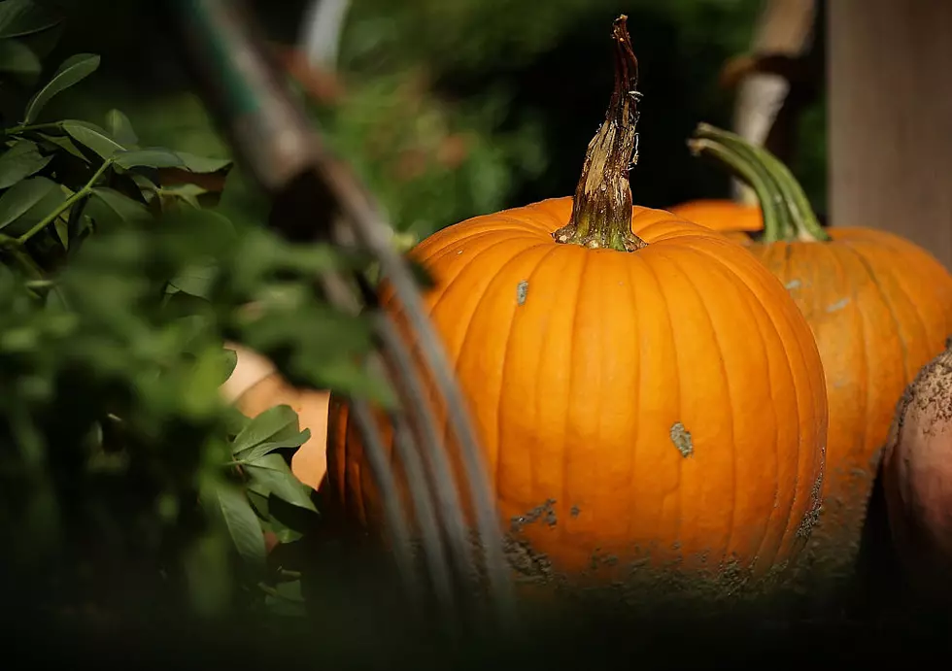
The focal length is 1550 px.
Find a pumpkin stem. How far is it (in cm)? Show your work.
Location: (610, 164)
Edges: (596, 248), (626, 16)
Size in pixels = sqrt((626 - 596)^2 + (248 - 16)^2) = 234 px
Physical size: about 14.0 cm
Depth = focal length * physical size / size in pixels = 1550 * 14.0 / 234 = 92.7 cm
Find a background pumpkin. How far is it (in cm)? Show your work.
Location: (622, 380)
Edges: (466, 220), (793, 554)
Size in pixels = sqrt((793 - 466)^2 + (554 - 220)^2) = 467 px
Physical size: about 26.6 cm
Depth = focal length * physical size / size in pixels = 1550 * 26.6 / 467 = 88.3 cm
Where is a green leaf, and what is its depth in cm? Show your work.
Location: (237, 520)
Edges: (214, 485), (263, 565)
Size in pixels = sqrt((263 - 214)^2 + (565 - 485)^2) = 94 px
Physical size: about 5.1 cm
Depth = focal length * physical size / size in pixels = 1550 * 5.1 / 94 = 84.1 cm
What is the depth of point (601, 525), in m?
0.873
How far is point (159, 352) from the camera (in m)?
0.654
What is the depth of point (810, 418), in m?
0.920
